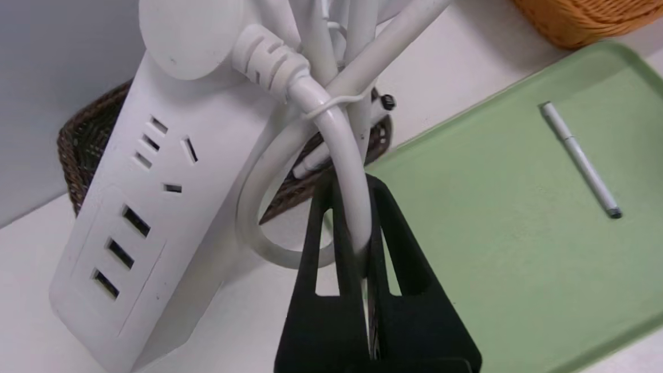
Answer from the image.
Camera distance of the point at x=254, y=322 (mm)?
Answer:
385 millimetres.
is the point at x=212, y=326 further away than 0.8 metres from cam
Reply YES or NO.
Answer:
NO.
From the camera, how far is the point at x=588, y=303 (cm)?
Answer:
34.6 centimetres.
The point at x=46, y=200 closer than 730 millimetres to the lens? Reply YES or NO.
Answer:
YES.
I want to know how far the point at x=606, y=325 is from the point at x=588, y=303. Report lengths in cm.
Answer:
2.2 centimetres.
